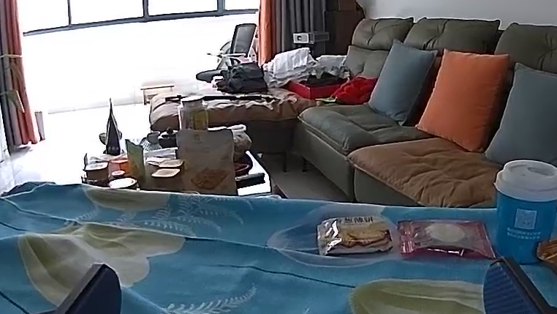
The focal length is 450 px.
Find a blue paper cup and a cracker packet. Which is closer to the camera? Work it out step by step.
Blue paper cup: at (528, 211), depth ≈ 32.3 cm
Cracker packet: at (354, 236), depth ≈ 37.5 cm
Compare the depths: 32.3 < 37.5
Closer to the camera: blue paper cup
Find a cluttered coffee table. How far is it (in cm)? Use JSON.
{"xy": [175, 166], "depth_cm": 115.6}
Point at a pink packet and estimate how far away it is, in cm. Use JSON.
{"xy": [445, 240], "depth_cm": 37.1}
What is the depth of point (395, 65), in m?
2.339
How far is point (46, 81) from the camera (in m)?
4.399
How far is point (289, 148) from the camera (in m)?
2.618
